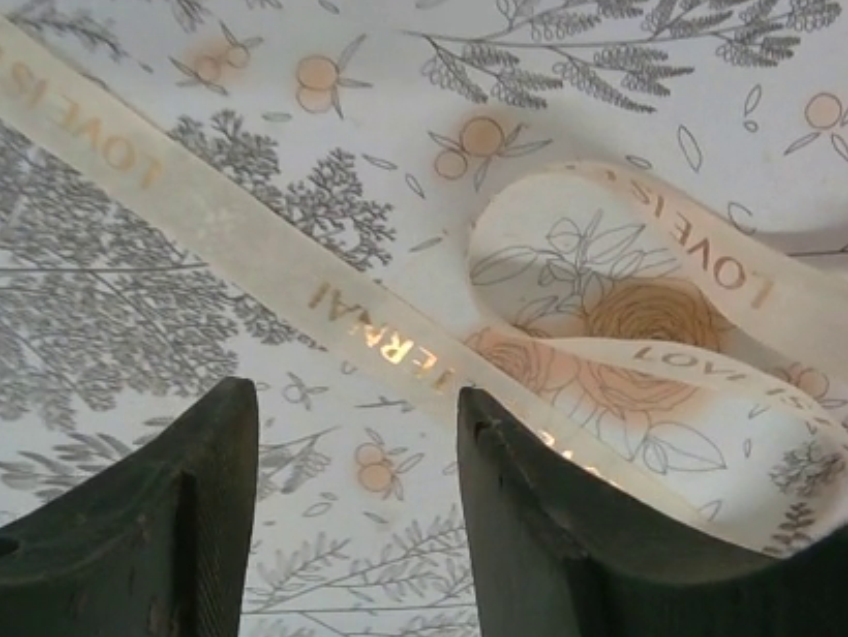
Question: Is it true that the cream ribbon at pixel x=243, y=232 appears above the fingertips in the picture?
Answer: yes

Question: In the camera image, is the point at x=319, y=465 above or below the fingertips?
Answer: below

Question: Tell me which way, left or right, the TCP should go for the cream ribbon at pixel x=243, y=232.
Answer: left

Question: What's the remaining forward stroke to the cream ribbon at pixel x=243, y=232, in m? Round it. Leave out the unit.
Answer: 0.08

